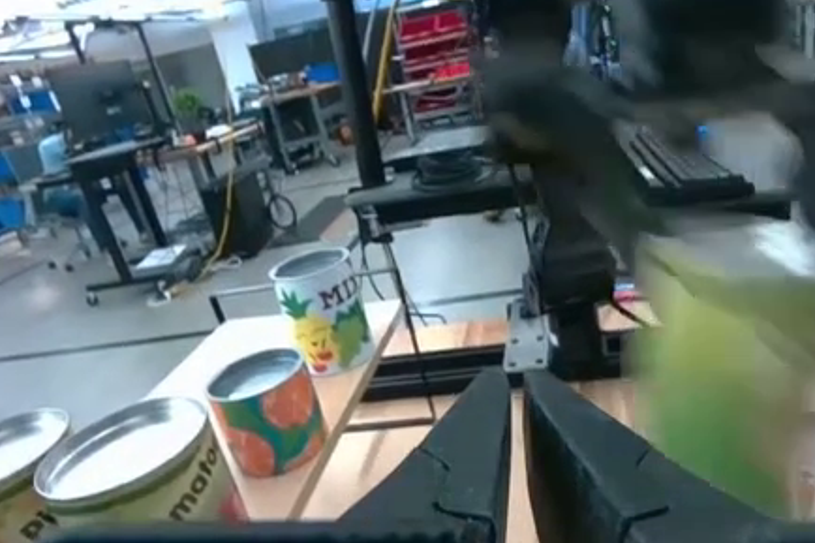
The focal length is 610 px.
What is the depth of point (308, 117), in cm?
529.9
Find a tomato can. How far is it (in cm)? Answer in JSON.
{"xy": [263, 403], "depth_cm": 35.6}
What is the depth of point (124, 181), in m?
3.826
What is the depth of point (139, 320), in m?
3.492
